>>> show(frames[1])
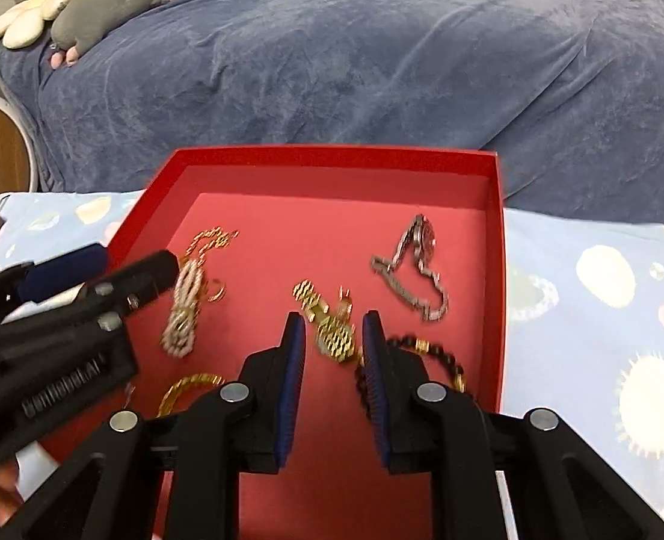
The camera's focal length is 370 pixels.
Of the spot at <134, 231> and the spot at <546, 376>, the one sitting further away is the spot at <134, 231>.
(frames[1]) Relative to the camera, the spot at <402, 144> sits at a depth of 624 millimeters.
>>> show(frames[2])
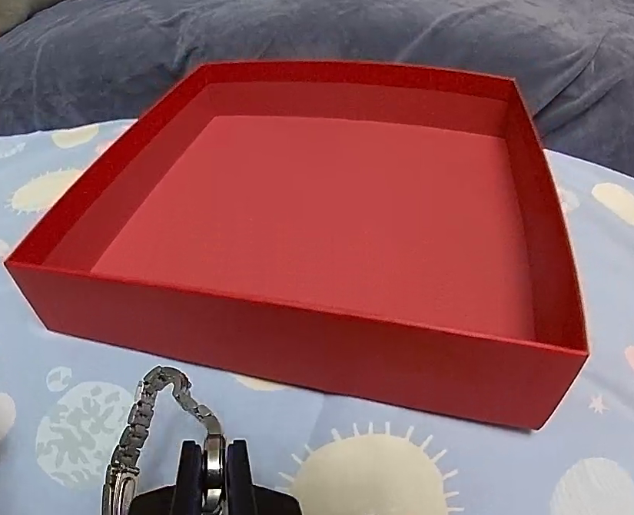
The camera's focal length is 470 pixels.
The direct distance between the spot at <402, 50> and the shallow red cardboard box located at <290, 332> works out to 648 millimeters.
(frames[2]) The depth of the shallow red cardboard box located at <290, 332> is 162 millimeters.
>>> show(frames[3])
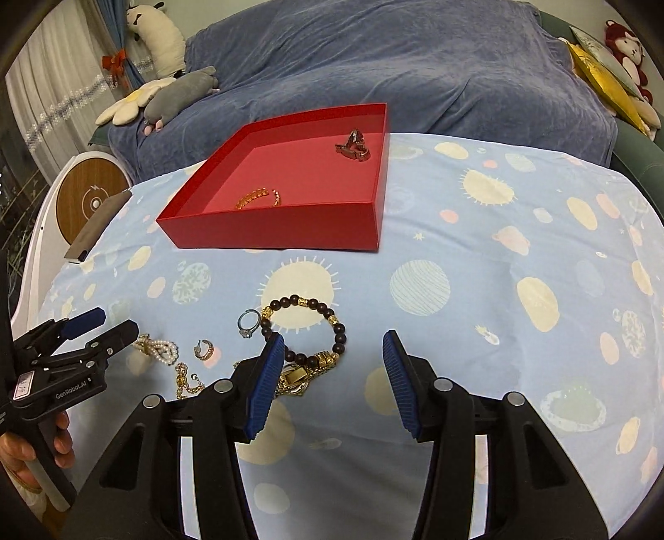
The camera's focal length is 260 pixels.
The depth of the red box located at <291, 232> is 209 millimeters.
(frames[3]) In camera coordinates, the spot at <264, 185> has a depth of 308 millimeters.
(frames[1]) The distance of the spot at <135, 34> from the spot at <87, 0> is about 275 millimeters.
